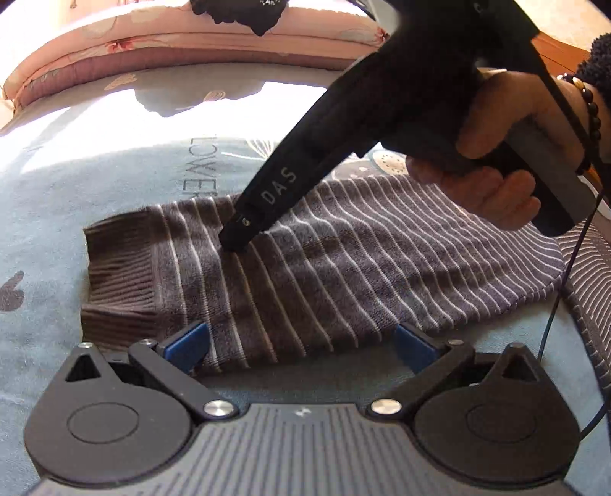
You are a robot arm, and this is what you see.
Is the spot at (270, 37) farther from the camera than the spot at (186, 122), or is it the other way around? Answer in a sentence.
Of the two, the spot at (270, 37) and the spot at (186, 122), the farther is the spot at (270, 37).
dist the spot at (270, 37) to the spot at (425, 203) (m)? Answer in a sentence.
The direct distance between the spot at (270, 37) and the spot at (425, 203) works out to 0.56 metres.
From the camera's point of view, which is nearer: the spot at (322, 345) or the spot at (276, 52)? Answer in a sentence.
Between the spot at (276, 52) and the spot at (322, 345), the nearer to the camera turns out to be the spot at (322, 345).
